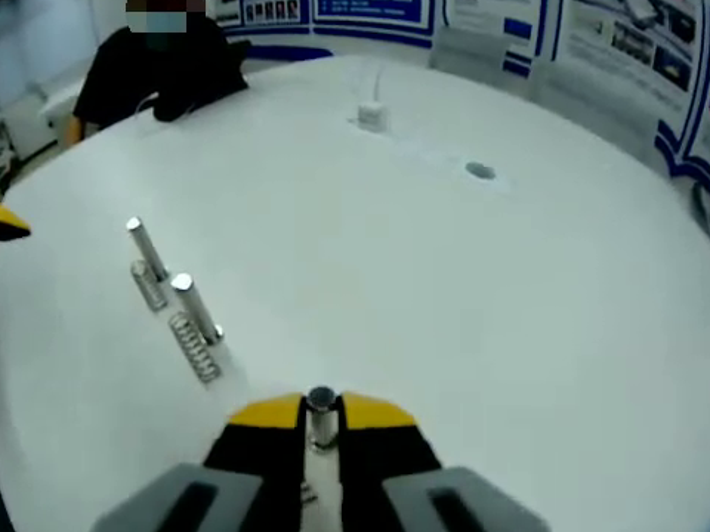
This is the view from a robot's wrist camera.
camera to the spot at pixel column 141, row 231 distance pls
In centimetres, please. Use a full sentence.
From where the picture was taken, the spot at pixel column 141, row 231 is about 18.2 centimeters away.

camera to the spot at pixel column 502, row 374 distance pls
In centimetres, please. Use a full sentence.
From where the picture was taken, the spot at pixel column 502, row 374 is about 18.1 centimeters away.

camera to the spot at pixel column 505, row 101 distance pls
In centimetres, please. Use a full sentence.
From where the picture was taken, the spot at pixel column 505, row 101 is about 64.4 centimeters away.

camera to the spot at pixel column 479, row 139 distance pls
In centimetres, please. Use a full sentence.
From where the picture was taken, the spot at pixel column 479, row 139 is about 43.5 centimeters away.

